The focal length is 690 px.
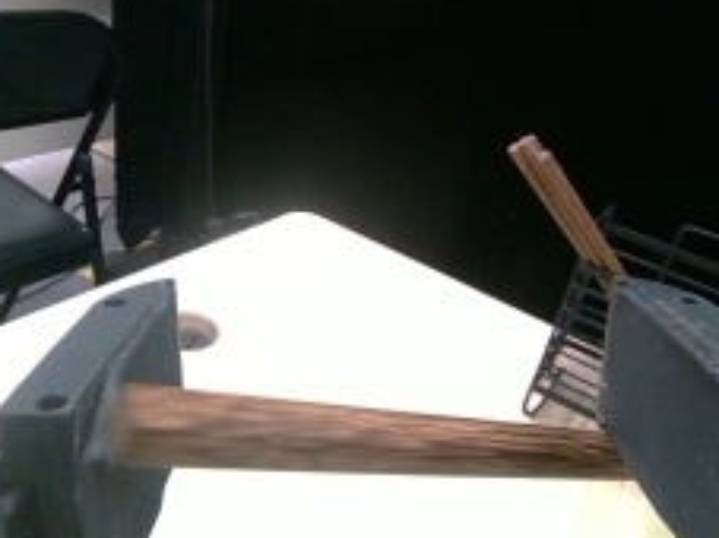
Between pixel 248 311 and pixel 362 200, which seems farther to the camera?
pixel 362 200

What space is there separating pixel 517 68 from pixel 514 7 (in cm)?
9.2

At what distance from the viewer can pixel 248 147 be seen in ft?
5.226

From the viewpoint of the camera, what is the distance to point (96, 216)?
3.658 feet

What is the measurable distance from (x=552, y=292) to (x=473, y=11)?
49.2 centimetres

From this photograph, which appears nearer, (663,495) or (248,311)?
(663,495)

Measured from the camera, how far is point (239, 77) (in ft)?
5.046

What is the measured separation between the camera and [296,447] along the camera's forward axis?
3.16 inches

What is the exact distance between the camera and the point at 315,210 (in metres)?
1.530

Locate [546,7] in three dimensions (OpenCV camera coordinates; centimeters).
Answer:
(28.5, -40.0, 107.0)

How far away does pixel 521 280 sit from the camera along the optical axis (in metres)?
1.235

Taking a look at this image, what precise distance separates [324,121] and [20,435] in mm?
1405

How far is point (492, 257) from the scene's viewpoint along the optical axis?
49.70 inches

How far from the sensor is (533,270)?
121.3 cm

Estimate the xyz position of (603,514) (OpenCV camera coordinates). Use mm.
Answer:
(151, 152, 428)

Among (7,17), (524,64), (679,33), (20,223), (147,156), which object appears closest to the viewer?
(7,17)

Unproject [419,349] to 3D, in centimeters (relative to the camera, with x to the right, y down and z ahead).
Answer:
(4.7, 6.4, 54.6)

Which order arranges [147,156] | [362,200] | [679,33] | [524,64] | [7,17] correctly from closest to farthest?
1. [7,17]
2. [679,33]
3. [524,64]
4. [362,200]
5. [147,156]

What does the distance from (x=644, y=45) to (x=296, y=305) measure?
0.719m

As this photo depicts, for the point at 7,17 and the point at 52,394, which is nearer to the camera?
the point at 52,394

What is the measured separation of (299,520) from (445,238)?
0.987 meters

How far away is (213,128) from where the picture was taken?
161.9cm

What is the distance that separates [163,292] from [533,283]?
3.865ft
